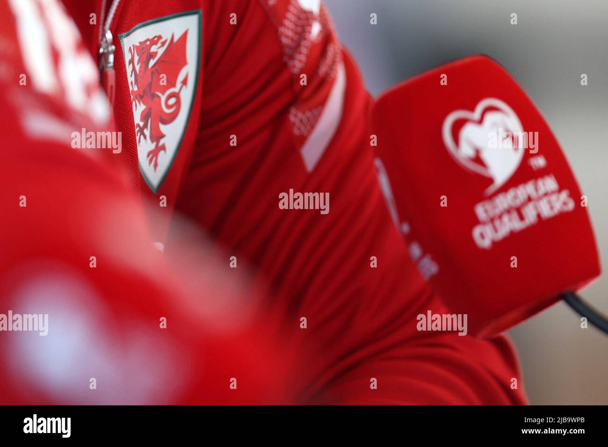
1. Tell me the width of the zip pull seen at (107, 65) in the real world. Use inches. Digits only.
0.2
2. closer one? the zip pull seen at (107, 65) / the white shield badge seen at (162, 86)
zip pull
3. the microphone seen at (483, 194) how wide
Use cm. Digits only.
7.5
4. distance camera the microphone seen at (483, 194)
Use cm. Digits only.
34.9
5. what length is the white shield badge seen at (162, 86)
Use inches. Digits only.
3.5
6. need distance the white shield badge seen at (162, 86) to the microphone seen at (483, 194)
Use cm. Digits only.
17.8
